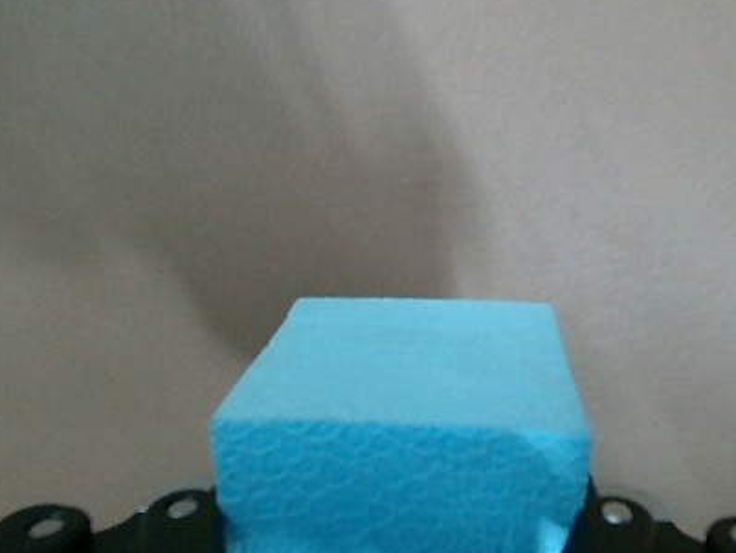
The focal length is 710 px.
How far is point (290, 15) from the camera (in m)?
0.202
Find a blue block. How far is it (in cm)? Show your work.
Position in the image: (402, 445)
Opposite edges: (215, 466), (588, 466)
Span in pixels = 588 - 215 = 373 px
Physical span ≈ 5.6 cm
Depth = focal length * physical span / span in pixels = 710 * 5.6 / 373 = 10.7 cm
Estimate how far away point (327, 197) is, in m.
0.212
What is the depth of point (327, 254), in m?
0.215
